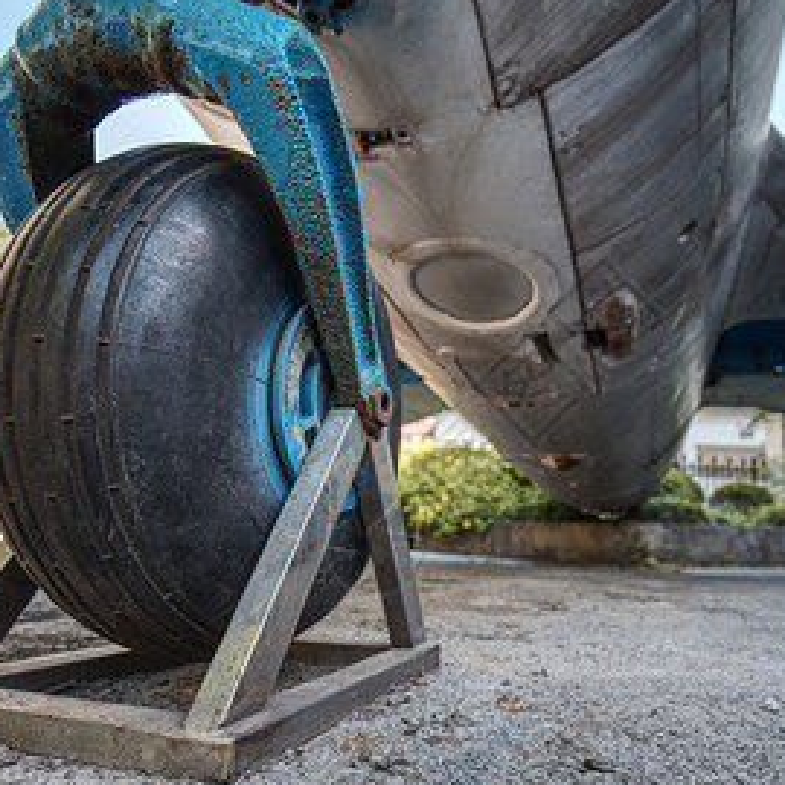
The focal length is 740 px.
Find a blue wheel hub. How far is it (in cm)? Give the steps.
Position in the image: (300, 393)
Edge pixels: (298, 309), (347, 510)
Span in the image = √((347 - 298)² + (510 - 309)²) = 207 px
Real span ≈ 24.4 cm
Depth = focal length · real span / span in the image = 740 · 24.4 / 207 = 87.2 cm
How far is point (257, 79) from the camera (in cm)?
74.5
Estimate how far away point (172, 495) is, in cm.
70.9
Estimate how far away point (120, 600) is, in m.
0.717
